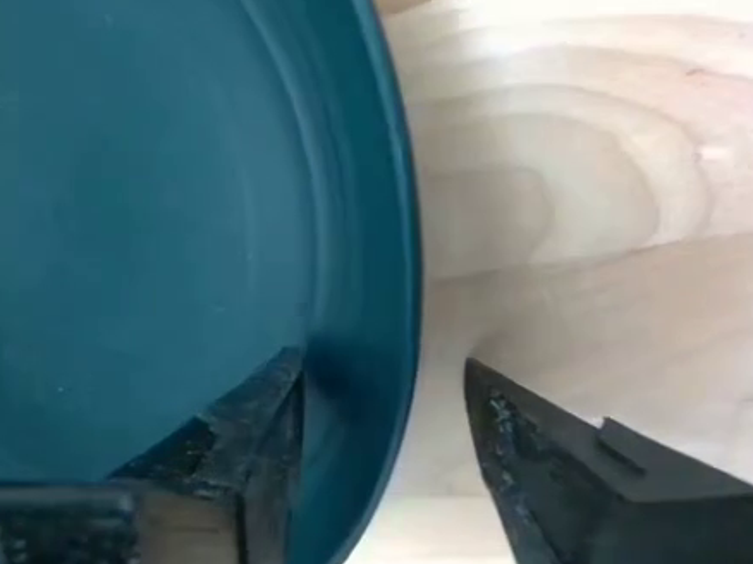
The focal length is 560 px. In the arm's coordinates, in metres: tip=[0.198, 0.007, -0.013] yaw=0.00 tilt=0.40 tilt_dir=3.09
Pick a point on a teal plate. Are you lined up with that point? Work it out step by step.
Teal plate: at (93, 210)
Where the gripper would land: (376, 366)
Error right in the image ~ -0.065 m
Error up in the image ~ 0.025 m
Image right, in the arm's axes = (cos(yaw), sin(yaw)) = (cos(0.00), sin(0.00)) = (1.000, 0.000)
Image up, in the arm's axes = (-sin(yaw), cos(yaw)) = (0.000, 1.000)
Move = error right * image right + error up * image up = -0.065 * (1.000, 0.000) + 0.025 * (0.000, 1.000) = (-0.065, 0.025) m
New position = tip + move = (0.198, 0.007) + (-0.065, 0.025) = (0.133, 0.032) m
Length of the move = sqrt((-0.065)**2 + 0.025**2) = 0.070 m
Lined up (within 0.02 m)? 0.070 >= 0.02, so no
